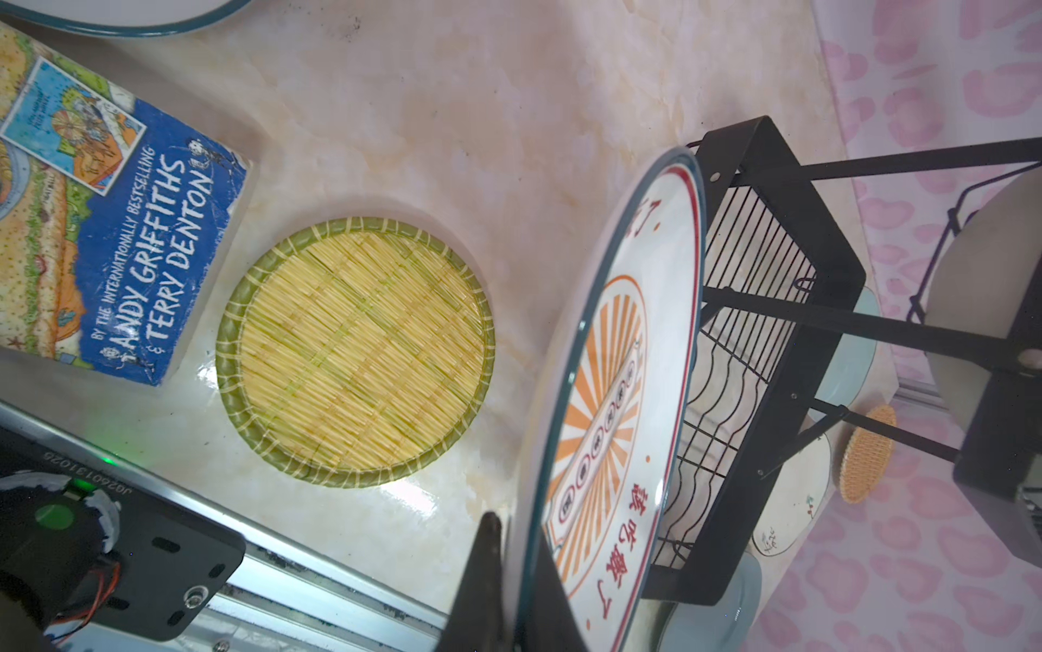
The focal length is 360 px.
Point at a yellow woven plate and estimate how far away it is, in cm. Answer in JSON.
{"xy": [356, 338], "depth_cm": 25.9}
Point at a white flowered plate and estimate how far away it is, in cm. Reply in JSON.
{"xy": [595, 463], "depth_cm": 15.1}
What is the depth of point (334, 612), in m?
0.298
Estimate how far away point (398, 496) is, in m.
0.304
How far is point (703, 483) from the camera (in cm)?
48.8
